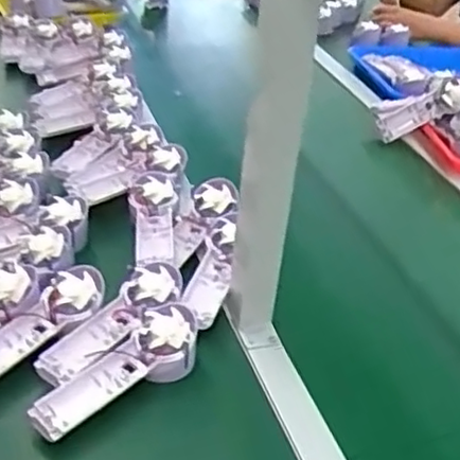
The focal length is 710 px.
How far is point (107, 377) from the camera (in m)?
0.652
